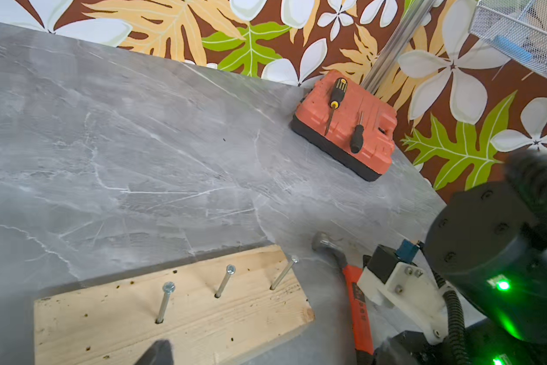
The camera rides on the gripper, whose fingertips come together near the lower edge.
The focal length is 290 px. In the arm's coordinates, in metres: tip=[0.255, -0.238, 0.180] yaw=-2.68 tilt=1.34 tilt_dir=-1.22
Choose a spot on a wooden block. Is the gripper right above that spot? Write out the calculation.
Wooden block: pixel (182, 341)
Going straight down, the gripper lands: below the image
Gap right in the image: about -0.010 m
Gap up in the image: about 0.054 m
Image right, in the arm's axes = (cos(yaw), sin(yaw)) = (cos(-2.68), sin(-2.68)) = (-0.895, -0.445)
Image up, in the arm's axes = (-sin(yaw), cos(yaw)) = (0.445, -0.895)
Move = gap right * image right + gap up * image up = -0.010 * (-0.895, -0.445) + 0.054 * (0.445, -0.895) = (0.033, -0.044) m
Target = tip + move = (0.255, -0.238) + (0.033, -0.044) = (0.288, -0.282) m
Distance to move = sqrt(0.033^2 + (-0.044)^2) = 0.055 m
Lined up (within 0.02 m)? 0.055 >= 0.02, so no
